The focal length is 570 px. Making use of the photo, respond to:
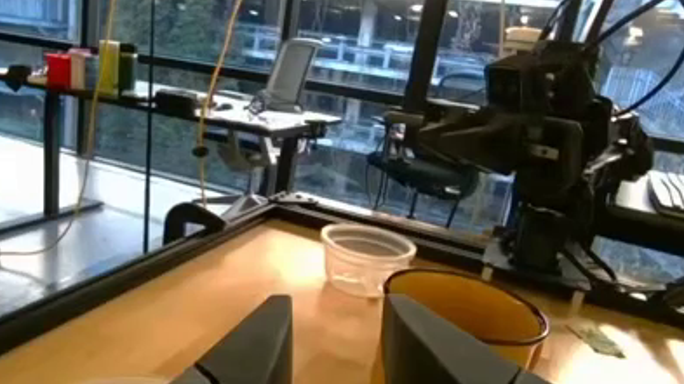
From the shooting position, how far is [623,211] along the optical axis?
3.347 feet

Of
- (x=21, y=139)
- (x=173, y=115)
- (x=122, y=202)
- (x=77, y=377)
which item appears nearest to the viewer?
(x=77, y=377)

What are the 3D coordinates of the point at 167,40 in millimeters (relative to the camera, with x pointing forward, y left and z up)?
(3558, 1126, 974)

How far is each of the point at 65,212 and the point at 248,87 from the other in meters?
1.321

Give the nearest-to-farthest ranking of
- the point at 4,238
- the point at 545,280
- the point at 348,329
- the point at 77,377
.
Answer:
the point at 77,377 < the point at 348,329 < the point at 545,280 < the point at 4,238

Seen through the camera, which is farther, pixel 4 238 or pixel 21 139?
pixel 21 139

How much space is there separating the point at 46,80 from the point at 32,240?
2.711ft

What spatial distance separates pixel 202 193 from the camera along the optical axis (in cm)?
294.5

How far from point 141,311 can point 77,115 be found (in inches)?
140.45

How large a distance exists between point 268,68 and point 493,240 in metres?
2.820

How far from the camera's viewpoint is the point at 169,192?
3.370 metres

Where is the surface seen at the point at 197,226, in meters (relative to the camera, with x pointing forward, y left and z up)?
(0.692, 0.183, -0.044)

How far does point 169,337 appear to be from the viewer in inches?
18.07

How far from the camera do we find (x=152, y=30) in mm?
3264

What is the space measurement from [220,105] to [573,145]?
2.045 m

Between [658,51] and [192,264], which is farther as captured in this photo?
[658,51]

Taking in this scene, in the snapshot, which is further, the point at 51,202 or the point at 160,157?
the point at 160,157

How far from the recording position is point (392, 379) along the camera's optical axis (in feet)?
0.316

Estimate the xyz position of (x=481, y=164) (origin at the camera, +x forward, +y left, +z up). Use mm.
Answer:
(569, -132, 26)

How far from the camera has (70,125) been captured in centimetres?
363.3

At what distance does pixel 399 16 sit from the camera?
125.98 inches

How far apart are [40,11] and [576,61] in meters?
4.106

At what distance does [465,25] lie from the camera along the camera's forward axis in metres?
2.986
